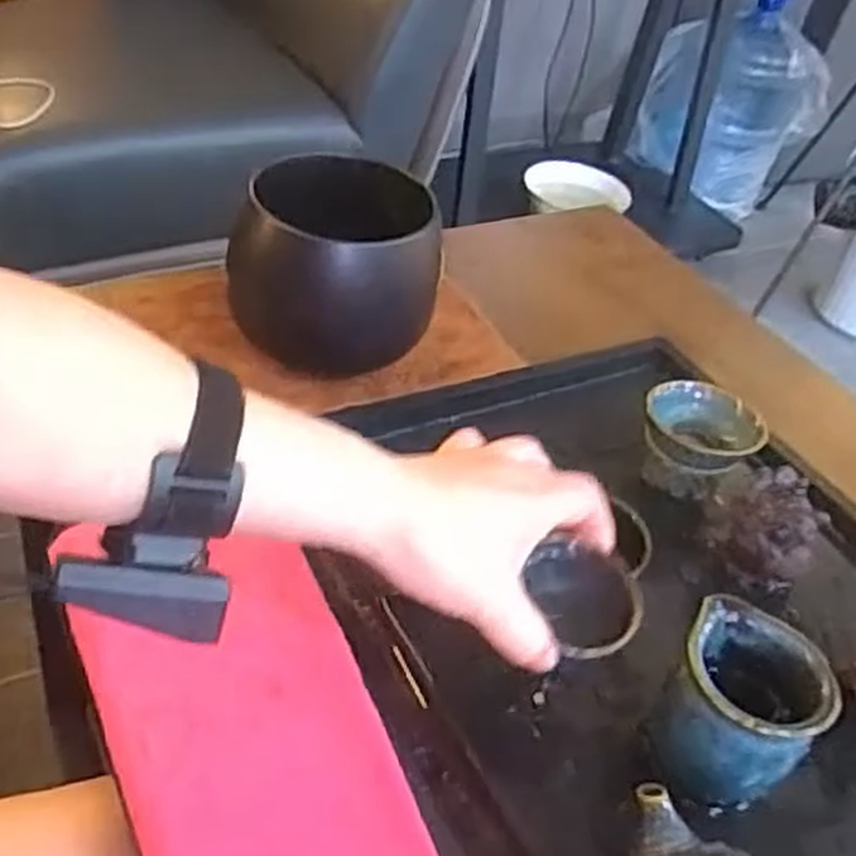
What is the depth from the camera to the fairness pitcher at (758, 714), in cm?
45.5
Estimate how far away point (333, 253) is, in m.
0.59
